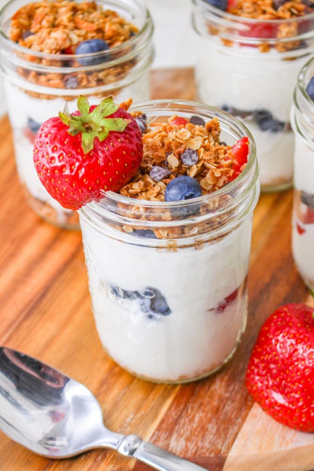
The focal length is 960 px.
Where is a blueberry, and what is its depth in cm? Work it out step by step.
Location: (182, 189)
Endpoints: (164, 192), (200, 185)
Apparent span = sqrt((200 - 164)^2 + (192 - 185)^2) = 37 px
Actual span: about 1.4 cm
Distance from the camera = focal length * actual span / apparent span = 960 * 1.4 / 37 = 36.3 cm
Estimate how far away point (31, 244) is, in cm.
52.1
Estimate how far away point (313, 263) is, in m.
0.47
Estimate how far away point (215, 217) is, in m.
0.38
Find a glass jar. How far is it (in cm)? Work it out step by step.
Location: (173, 268)
Endpoints: (151, 379), (203, 106)
Apparent span = sqrt((203 - 151)^2 + (379 - 106)^2) = 278 px
Actual span: about 11.6 cm
Distance from the camera = focal length * actual span / apparent span = 960 * 11.6 / 278 = 40.1 cm
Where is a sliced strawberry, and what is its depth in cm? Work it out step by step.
Location: (241, 151)
Endpoints: (239, 165), (242, 137)
Apparent span = sqrt((242 - 239)^2 + (165 - 137)^2) = 28 px
Actual span: about 1.2 cm
Distance from the camera = focal length * actual span / apparent span = 960 * 1.2 / 28 = 41.1 cm
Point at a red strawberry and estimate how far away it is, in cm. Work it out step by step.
Location: (87, 152)
Endpoints: (42, 182), (134, 120)
Apparent span = sqrt((134 - 42)^2 + (182 - 120)^2) = 111 px
Actual span: about 4.3 cm
Distance from the camera = focal length * actual span / apparent span = 960 * 4.3 / 111 = 37.2 cm
